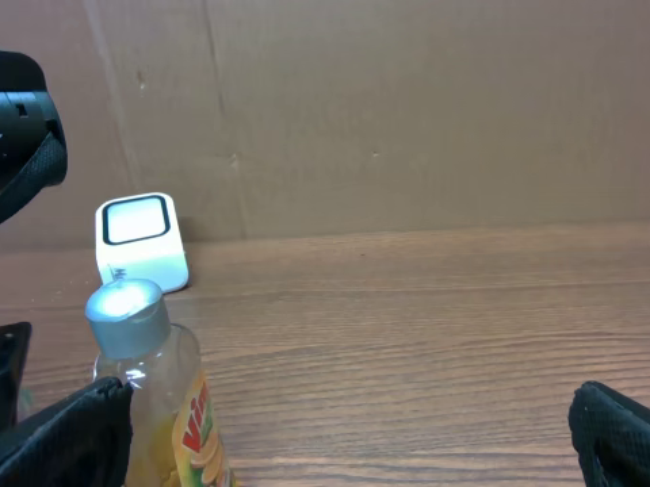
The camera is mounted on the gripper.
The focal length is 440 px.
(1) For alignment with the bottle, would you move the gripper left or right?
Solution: left
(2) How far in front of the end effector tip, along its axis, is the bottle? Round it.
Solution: approx. 3 in
